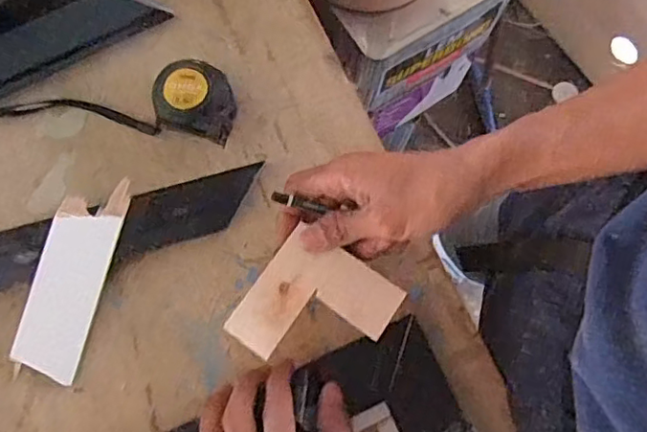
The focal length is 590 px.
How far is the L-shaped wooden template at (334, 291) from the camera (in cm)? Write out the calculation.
Edge pixels: (345, 250), (263, 361)
Physical size ≈ 9.4 cm
Size in pixels = √((345 - 263)² + (361 - 250)²) = 138 px
Distance from the camera = focal length · physical size / size in pixels = 590 · 9.4 / 138 = 40.2 cm
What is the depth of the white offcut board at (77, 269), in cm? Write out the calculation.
Edge pixels: (126, 178), (61, 386)
Physical size ≈ 16.3 cm
Size in pixels = √((126 - 61)² + (386 - 178)²) = 218 px
Distance from the camera = focal length · physical size / size in pixels = 590 · 16.3 / 218 = 44.1 cm
